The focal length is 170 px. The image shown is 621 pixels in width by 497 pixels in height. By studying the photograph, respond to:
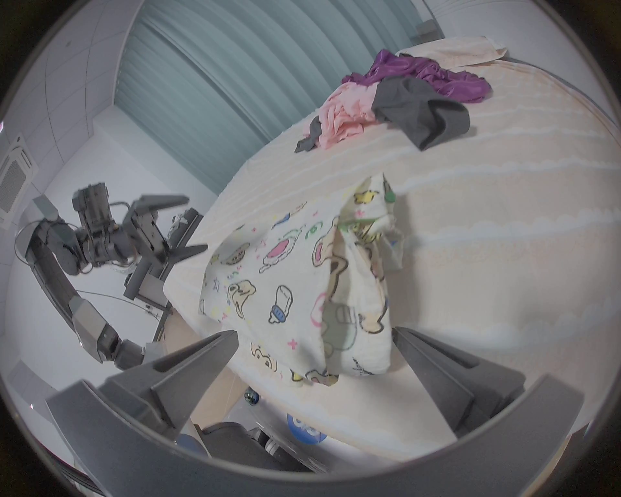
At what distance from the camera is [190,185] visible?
225.0 centimetres

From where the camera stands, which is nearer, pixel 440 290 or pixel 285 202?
pixel 440 290

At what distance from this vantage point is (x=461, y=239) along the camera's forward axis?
106 mm

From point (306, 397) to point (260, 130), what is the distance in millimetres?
2037

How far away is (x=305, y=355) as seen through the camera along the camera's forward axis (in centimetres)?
9.2

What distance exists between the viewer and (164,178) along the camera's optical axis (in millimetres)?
1925

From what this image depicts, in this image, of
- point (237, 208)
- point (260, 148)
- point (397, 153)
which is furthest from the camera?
point (260, 148)

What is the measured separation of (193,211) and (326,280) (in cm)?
295.8

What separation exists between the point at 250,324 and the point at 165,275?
2.733 meters

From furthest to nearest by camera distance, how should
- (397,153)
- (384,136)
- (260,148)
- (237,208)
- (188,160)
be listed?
(188,160) > (260,148) > (237,208) > (384,136) > (397,153)

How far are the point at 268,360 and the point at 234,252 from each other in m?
0.150

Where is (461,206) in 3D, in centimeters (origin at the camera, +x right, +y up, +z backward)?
(13.9, 3.9, -11.8)

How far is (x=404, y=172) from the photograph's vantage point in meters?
0.183

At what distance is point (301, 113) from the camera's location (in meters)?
1.300

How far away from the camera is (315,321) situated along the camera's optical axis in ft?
0.299

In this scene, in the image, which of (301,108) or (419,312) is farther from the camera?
(301,108)

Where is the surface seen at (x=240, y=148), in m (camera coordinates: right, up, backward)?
(-0.830, 1.208, -1.732)

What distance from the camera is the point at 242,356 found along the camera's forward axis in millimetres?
184

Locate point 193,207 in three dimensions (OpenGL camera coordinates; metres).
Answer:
(-1.860, 0.671, -2.310)

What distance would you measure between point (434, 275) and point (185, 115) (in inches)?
102.39

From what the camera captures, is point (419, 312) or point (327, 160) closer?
point (419, 312)

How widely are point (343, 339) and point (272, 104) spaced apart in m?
1.873

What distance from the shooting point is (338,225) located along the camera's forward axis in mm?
115
